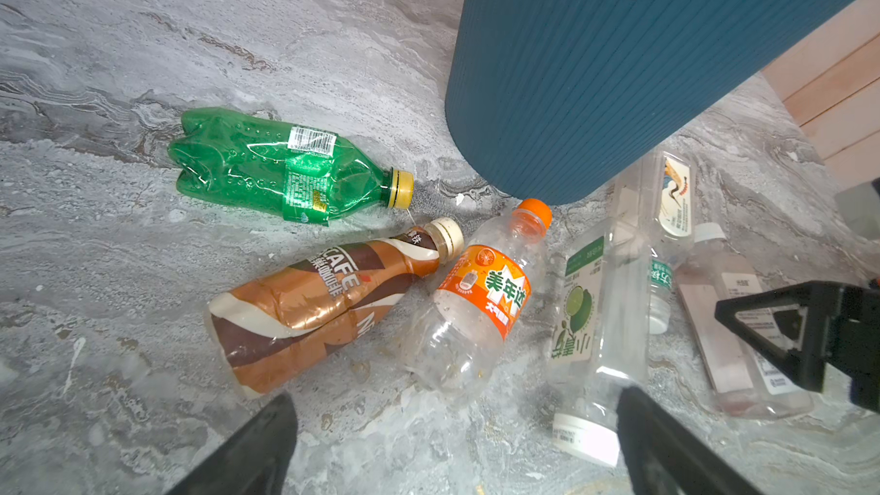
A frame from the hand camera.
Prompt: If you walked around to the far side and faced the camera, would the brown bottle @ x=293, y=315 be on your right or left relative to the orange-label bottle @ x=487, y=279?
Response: Right

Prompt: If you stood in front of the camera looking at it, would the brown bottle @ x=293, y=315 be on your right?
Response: Yes

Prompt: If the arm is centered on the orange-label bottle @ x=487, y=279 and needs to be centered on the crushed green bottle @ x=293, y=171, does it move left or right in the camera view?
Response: Left

